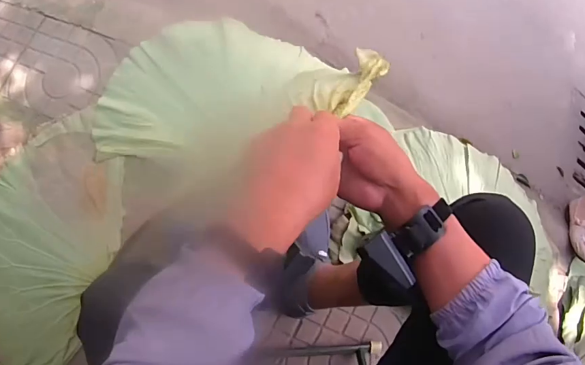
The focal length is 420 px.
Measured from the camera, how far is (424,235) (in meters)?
0.405

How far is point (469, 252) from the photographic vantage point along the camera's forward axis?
0.410 meters

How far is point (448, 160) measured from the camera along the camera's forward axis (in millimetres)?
948

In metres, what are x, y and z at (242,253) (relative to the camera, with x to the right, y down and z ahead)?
(-0.039, 0.056, 0.325)

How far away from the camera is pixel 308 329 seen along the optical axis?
2.884ft

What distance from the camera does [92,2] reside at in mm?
895

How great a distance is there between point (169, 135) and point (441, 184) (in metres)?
0.612

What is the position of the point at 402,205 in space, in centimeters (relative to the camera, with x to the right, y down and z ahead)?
(11.6, 2.3, 42.6)

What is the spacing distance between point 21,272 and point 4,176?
22.2 centimetres

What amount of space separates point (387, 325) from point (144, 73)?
0.800 metres

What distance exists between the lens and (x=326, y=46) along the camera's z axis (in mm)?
1068

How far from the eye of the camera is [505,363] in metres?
0.331

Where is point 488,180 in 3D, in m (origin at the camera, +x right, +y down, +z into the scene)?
(0.489, -0.008, 0.953)

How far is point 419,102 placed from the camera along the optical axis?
112.0 centimetres

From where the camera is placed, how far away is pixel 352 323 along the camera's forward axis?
894 mm
